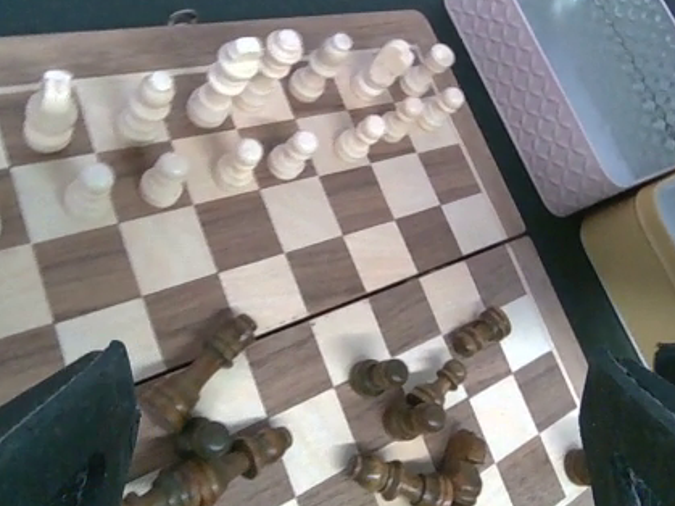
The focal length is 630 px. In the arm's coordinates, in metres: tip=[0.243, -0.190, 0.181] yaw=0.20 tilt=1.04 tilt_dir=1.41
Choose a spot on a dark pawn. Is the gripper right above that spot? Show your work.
Dark pawn: pixel (374, 376)
Spot straight below the gripper: (131, 450)
Offset right in the picture ≈ 0.084 m
Offset up in the picture ≈ 0.029 m
Picture right, in the arm's axes = (cos(yaw), sin(yaw)) = (cos(0.20), sin(0.20)) = (0.980, 0.199)
Picture up, in the arm's axes = (-sin(yaw), cos(yaw)) = (-0.199, 0.980)
Move = offset right × picture right + offset up × picture up = 0.084 × (0.980, 0.199) + 0.029 × (-0.199, 0.980) = (0.077, 0.045) m
Goal = tip + move = (0.243, -0.190) + (0.077, 0.045) = (0.320, -0.145) m
Length of the move = √(0.077² + 0.045²) = 0.089 m
Lined up (within 0.02 m)? 0.089 ≥ 0.02, so no
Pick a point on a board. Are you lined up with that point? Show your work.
Board: pixel (517, 398)
Spot straight below the gripper: (131, 450)
Offset right in the picture ≈ 0.172 m
Offset up in the picture ≈ 0.029 m
Picture right, in the arm's axes = (cos(yaw), sin(yaw)) = (cos(0.20), sin(0.20)) = (0.980, 0.199)
Picture up, in the arm's axes = (-sin(yaw), cos(yaw)) = (-0.199, 0.980)
Move = offset right × picture right + offset up × picture up = 0.172 × (0.980, 0.199) + 0.029 × (-0.199, 0.980) = (0.163, 0.063) m
Goal = tip + move = (0.243, -0.190) + (0.163, 0.063) = (0.406, -0.127) m
Length of the move = √(0.163² + 0.063²) = 0.175 m
Lined up (within 0.02 m)? 0.175 ≥ 0.02, so no
